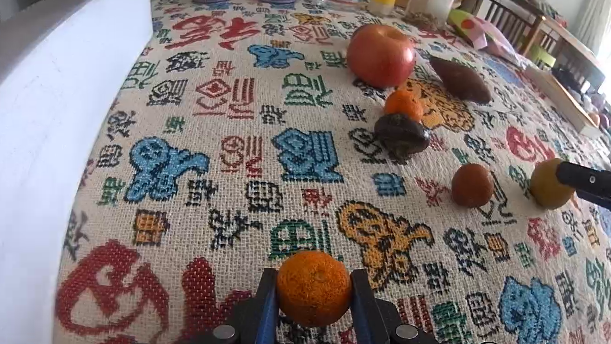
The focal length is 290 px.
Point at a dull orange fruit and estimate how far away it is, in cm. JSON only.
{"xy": [314, 285], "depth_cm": 10.1}
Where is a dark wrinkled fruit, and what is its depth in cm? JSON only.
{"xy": [404, 136], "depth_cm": 18.6}
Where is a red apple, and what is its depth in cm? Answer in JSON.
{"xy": [381, 55], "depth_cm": 22.6}
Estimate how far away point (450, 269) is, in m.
0.156
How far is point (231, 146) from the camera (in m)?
0.186
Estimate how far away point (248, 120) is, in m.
0.203
